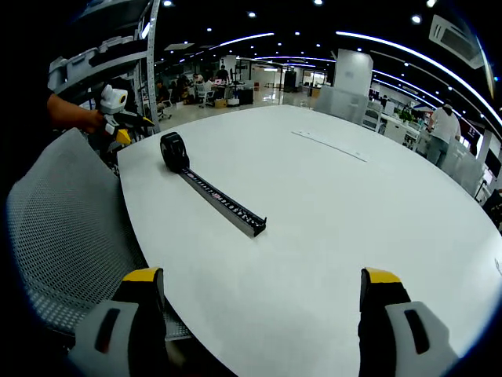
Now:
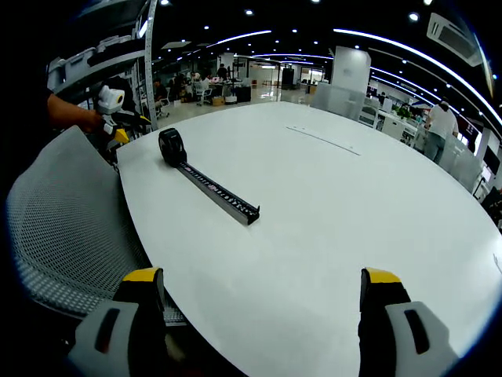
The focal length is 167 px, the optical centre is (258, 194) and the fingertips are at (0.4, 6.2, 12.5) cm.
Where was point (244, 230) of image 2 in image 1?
[250, 242]
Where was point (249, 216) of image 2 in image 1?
[256, 228]
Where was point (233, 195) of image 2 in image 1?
[238, 204]
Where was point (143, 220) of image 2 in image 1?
[143, 228]
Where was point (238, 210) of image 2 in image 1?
[244, 221]
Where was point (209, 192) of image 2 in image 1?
[213, 200]
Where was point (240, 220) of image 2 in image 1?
[246, 232]
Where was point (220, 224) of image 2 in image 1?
[225, 234]
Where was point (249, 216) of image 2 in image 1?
[255, 227]
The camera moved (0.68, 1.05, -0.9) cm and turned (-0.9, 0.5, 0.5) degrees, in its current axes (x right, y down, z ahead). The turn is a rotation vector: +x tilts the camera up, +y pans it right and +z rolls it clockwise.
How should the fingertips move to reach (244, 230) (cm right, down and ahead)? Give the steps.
Match in image 1: (250, 242)
Lens distortion: small
Corrected for the turn = (250, 242) rotated by (0.9, -0.5, -0.5) degrees = (249, 239)
Parallax in y = 239 - 230 = 9 px, too small to triangulate
Estimated depth ≈ 23.6 cm
Right of the camera = (x - centre x) · depth / focal length = (244 - 258) · 23.6 / 167 = -2.0 cm
Down from the camera = (y - centre y) · depth / focal length = (230 - 194) · 23.6 / 167 = 5.1 cm
Offset = (right, down, depth) - fingertips = (-2.0, 5.1, 23.6) - (0.4, 6.2, 12.5) = (-2.4, -1.1, 11.1) cm
Would the fingertips close on that exact spot? no
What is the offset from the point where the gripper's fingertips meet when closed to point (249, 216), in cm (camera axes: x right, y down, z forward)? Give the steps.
Match in image 1: (256, 228)
Lens distortion: small
Corrected for the turn = (256, 228) rotated by (0.9, -0.5, -0.5) degrees = (255, 225)
Parallax in y = 225 - 216 = 9 px, too small to triangulate
Estimated depth ≈ 24.2 cm
Right of the camera = (x - centre x) · depth / focal length = (249 - 258) · 24.2 / 167 = -1.3 cm
Down from the camera = (y - centre y) · depth / focal length = (216 - 194) · 24.2 / 167 = 3.2 cm
Offset = (right, down, depth) - fingertips = (-1.3, 3.2, 24.2) - (0.4, 6.2, 12.5) = (-1.7, -3.0, 11.7) cm
Would the fingertips close on that exact spot? no
